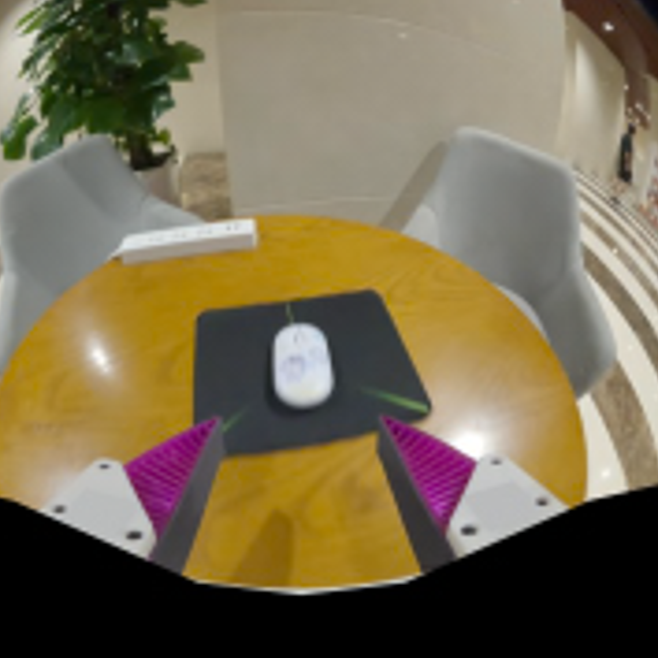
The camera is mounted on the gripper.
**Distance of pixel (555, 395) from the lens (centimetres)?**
34.4 cm.

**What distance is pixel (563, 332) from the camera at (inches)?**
31.1 in.

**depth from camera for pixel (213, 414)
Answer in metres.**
0.314 m.

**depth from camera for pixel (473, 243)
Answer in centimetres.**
96.9 cm.

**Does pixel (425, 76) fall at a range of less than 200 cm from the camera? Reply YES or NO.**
YES.

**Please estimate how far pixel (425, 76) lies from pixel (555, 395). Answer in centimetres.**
94.8 cm.

